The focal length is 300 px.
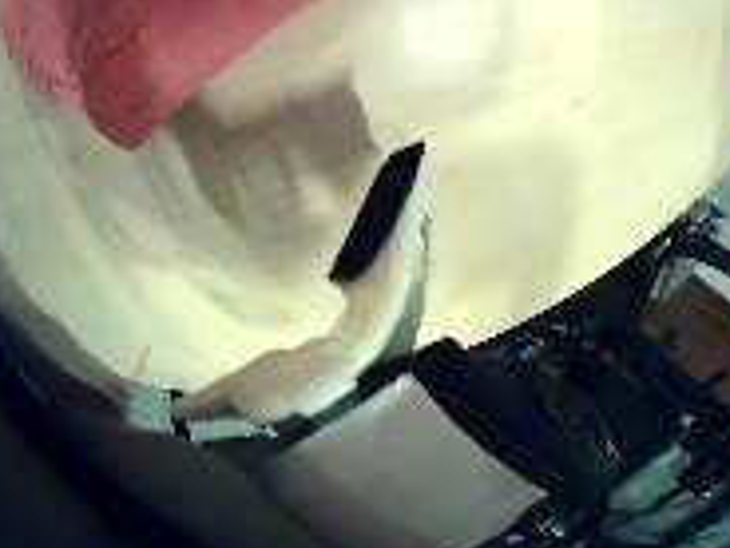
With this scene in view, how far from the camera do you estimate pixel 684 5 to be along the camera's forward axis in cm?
4.7

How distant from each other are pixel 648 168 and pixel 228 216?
0.686ft

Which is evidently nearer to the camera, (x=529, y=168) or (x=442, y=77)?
(x=442, y=77)

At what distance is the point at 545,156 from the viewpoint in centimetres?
10.3

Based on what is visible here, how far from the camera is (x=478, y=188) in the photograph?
110 millimetres

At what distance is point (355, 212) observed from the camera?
0.112 metres

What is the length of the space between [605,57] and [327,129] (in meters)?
0.109

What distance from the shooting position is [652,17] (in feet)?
0.176

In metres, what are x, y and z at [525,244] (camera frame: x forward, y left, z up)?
(0.143, -0.076, 0.009)

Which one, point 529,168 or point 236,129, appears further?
point 529,168

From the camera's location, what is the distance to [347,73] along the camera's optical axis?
73 millimetres

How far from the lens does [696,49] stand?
0.065 m

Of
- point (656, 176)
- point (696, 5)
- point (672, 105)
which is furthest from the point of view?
point (656, 176)

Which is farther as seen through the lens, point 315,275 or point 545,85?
point 315,275

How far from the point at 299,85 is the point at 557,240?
0.144m

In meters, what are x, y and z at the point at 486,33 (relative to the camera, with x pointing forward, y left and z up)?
(0.063, -0.033, 0.066)

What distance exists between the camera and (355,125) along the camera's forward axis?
8.6cm

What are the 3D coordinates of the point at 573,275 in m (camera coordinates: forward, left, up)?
(0.182, -0.127, -0.015)

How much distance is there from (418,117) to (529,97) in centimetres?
4.2

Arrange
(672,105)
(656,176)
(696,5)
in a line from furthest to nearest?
(656,176), (672,105), (696,5)

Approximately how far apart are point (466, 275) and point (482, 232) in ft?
0.094

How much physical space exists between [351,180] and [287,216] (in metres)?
0.027

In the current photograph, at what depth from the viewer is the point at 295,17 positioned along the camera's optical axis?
0.061 meters
